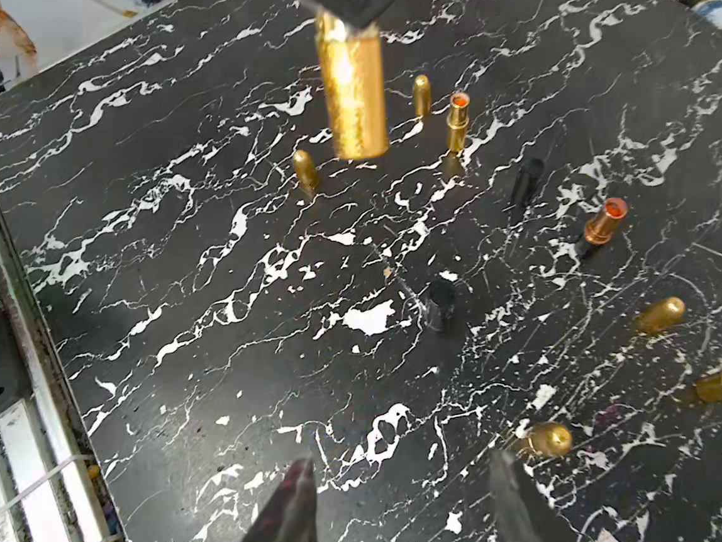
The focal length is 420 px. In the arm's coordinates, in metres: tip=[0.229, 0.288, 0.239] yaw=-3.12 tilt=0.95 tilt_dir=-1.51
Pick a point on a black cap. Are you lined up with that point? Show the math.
Black cap: at (439, 294)
Spot straight below the gripper: (424, 477)
Offset right in the picture ≈ 0.014 m
Offset up in the picture ≈ 0.116 m
Picture right, in the arm's axes = (cos(yaw), sin(yaw)) = (cos(-3.12), sin(-3.12)) = (-1.000, -0.022)
Picture up, in the arm's axes = (-sin(yaw), cos(yaw)) = (0.022, -1.000)
Move = offset right × picture right + offset up × picture up = 0.014 × (-1.000, -0.022) + 0.116 × (0.022, -1.000) = (-0.011, -0.116) m
Target = tip + move = (0.229, 0.288) + (-0.011, -0.116) = (0.218, 0.172) m
Distance to move = √((-0.011)² + (-0.116)²) = 0.117 m
Lined up (within 0.02 m)? 0.117 ≥ 0.02, so no
